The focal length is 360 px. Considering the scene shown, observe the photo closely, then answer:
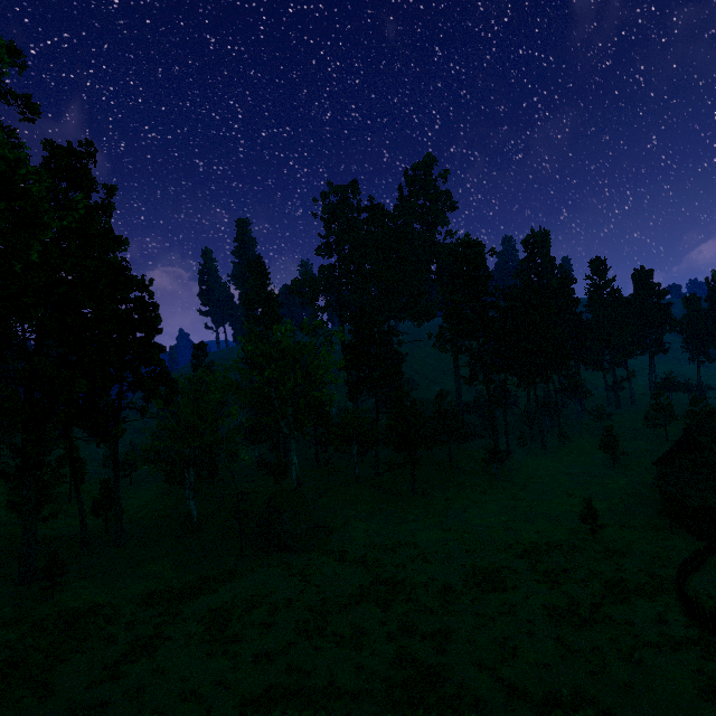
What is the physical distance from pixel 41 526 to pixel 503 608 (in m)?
52.0

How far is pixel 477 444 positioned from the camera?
6525 cm

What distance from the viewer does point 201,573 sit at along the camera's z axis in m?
32.9

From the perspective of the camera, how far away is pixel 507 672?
18531 millimetres

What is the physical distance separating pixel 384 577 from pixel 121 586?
2300 centimetres

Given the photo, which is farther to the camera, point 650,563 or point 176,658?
point 650,563

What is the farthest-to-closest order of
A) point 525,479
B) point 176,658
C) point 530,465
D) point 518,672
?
1. point 530,465
2. point 525,479
3. point 176,658
4. point 518,672

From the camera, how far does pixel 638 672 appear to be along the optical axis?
17.2 metres

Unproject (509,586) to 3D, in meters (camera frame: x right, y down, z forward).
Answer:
(11.24, 16.97, 26.55)

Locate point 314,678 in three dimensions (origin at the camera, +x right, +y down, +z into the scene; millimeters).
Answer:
(-2280, 16969, 18953)

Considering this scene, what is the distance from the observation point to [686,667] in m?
16.6

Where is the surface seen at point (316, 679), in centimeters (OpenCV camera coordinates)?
(-221, 1696, 1888)

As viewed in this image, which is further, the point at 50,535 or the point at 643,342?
the point at 643,342

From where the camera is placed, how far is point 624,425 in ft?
228

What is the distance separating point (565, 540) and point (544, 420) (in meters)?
51.7

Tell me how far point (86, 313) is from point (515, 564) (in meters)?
51.8

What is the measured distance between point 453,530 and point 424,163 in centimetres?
7129

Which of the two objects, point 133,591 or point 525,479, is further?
point 525,479

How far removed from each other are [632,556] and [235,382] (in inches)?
1492

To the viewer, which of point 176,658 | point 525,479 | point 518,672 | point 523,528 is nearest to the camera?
point 518,672

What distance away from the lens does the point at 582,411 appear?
78.4m

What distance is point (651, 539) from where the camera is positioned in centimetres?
3095

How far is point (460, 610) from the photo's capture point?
79.4ft
